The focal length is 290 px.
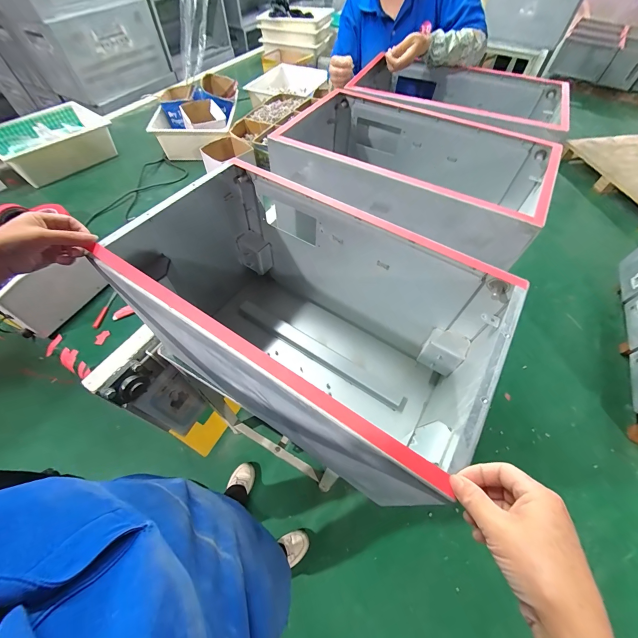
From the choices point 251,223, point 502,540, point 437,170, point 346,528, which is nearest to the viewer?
point 502,540

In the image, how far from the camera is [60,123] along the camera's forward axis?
1087 mm

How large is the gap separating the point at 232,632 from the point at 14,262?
46.9 centimetres

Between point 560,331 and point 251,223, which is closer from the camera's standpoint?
point 251,223

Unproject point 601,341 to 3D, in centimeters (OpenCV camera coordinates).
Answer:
(155.0, 12.2, 159.4)

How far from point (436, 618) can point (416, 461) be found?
1.172m

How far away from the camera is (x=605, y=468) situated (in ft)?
3.901

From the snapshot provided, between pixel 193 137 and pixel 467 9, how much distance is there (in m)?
0.919

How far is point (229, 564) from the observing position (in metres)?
0.351

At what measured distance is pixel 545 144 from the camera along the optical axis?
24.22 inches

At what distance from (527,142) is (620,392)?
58.03 inches

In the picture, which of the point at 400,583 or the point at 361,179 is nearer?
the point at 361,179

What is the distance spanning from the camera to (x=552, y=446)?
124.5 cm

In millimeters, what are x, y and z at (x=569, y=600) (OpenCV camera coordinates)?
(140, 158, 163)

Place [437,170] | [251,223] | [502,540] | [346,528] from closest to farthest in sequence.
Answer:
[502,540]
[251,223]
[437,170]
[346,528]

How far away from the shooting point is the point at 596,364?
1.514 m

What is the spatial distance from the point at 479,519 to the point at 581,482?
1443 mm

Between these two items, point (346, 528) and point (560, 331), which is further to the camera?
point (560, 331)

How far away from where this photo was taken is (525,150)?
642 millimetres

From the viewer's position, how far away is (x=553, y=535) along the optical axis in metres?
0.184

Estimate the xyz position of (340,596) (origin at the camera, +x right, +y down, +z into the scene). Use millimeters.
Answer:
(79, 1037, 1087)

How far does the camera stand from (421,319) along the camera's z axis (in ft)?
1.882

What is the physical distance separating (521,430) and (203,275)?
57.04 inches
